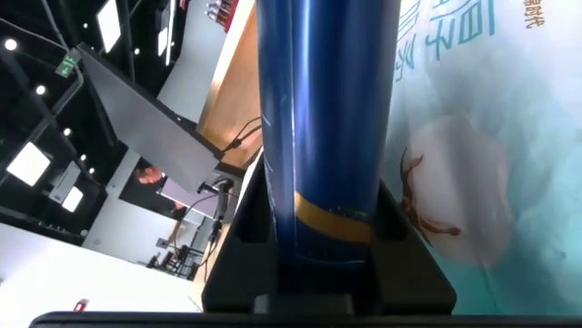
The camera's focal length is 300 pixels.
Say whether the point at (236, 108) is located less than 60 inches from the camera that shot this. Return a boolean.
True
